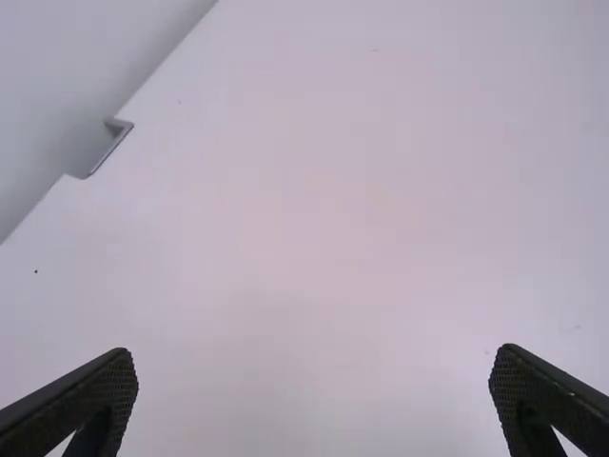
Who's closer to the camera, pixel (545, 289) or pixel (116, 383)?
pixel (116, 383)
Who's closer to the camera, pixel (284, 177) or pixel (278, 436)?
pixel (278, 436)
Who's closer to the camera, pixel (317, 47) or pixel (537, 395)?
pixel (537, 395)
